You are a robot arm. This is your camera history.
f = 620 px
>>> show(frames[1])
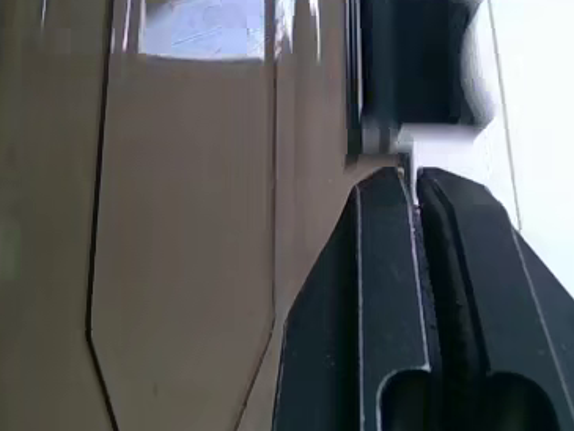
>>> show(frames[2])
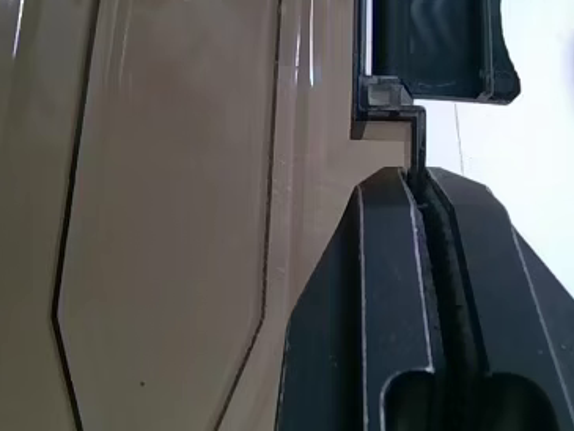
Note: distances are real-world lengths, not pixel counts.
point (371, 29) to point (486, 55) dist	2 centimetres
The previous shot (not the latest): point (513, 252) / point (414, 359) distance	2 centimetres
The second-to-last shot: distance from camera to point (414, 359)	6 centimetres
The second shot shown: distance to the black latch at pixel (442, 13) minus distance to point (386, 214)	3 centimetres
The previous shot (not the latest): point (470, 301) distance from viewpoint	6 centimetres
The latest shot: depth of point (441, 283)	7 centimetres
